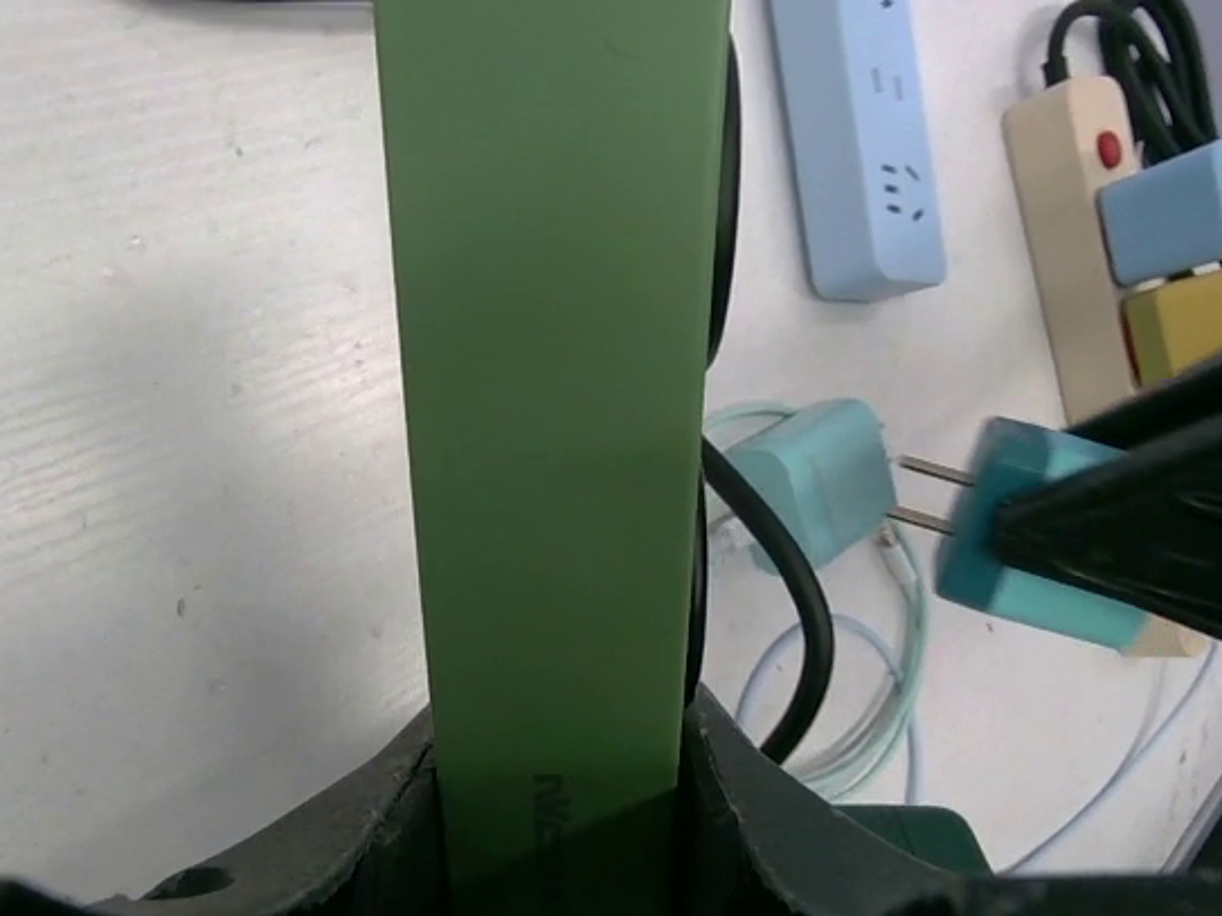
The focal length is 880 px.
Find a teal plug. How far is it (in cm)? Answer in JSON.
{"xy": [820, 467], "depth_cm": 25.5}
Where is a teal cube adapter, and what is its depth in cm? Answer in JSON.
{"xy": [1018, 455], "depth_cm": 18.7}
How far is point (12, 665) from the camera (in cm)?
17.0
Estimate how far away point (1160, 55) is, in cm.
40.9
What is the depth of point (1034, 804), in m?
0.36
